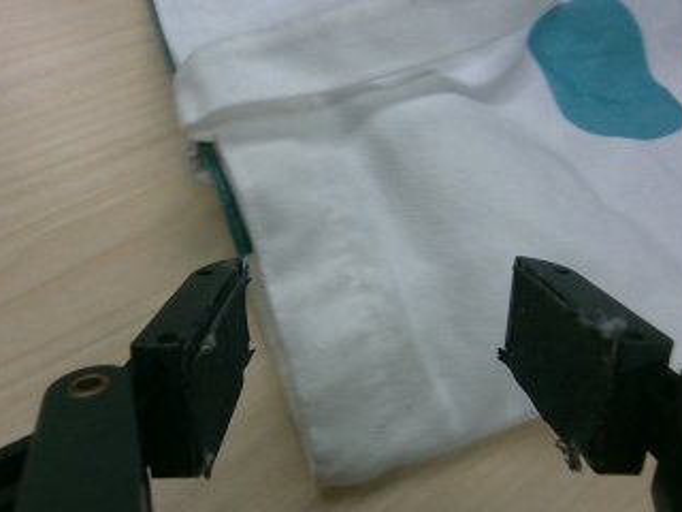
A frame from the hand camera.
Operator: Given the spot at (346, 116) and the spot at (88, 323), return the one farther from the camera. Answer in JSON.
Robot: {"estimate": "spot at (346, 116)"}
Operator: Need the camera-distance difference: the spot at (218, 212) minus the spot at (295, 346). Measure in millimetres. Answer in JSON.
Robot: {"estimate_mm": 37}
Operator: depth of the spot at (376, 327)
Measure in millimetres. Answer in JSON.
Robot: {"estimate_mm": 154}
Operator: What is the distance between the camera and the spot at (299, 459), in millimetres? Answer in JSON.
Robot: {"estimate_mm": 151}
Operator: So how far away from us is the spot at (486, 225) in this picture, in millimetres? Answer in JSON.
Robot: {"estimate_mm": 173}
